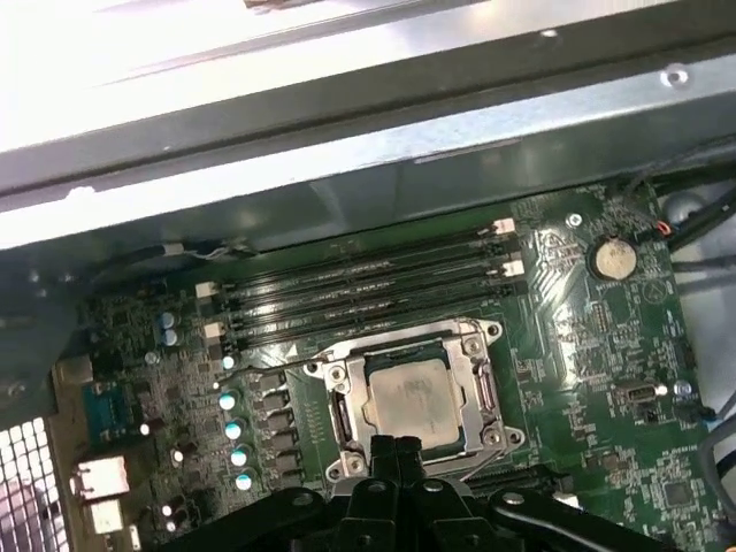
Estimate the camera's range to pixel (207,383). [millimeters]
236 mm
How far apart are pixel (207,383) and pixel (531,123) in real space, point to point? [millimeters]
206 mm
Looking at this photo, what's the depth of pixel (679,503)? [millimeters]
228 mm
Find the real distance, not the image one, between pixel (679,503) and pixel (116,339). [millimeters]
300 mm
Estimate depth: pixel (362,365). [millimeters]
226 mm
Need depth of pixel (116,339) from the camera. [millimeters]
238 mm
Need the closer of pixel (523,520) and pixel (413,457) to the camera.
pixel (523,520)
